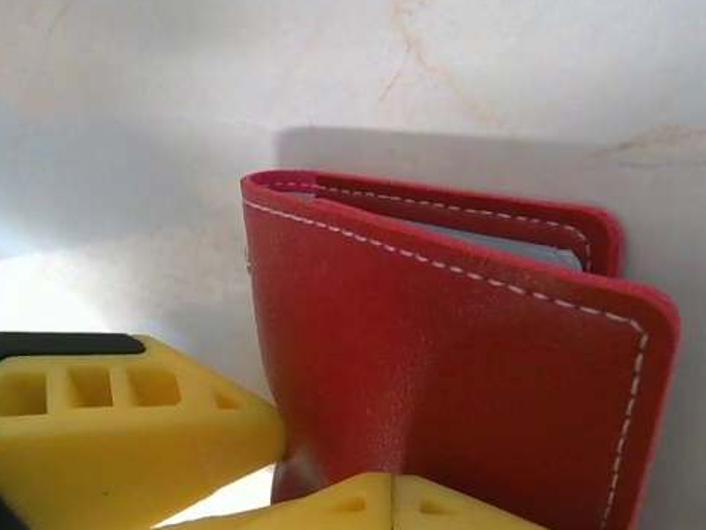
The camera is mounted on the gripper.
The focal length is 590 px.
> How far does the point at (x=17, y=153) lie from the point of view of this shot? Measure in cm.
21.8
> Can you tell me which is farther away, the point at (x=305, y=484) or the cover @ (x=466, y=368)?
point at (x=305, y=484)
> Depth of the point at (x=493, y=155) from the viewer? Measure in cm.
9.2
